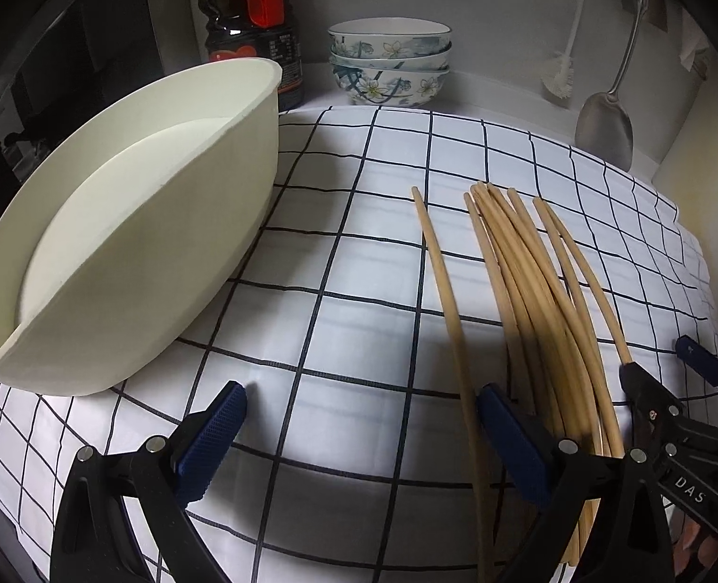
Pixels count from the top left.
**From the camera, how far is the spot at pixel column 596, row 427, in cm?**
Somewhere near 9 centimetres.

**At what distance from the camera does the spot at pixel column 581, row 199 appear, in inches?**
7 inches from the camera.

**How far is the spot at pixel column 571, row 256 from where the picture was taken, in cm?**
Around 16 centimetres.

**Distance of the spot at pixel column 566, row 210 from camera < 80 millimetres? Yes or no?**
no

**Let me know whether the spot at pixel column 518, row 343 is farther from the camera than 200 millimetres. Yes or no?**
no

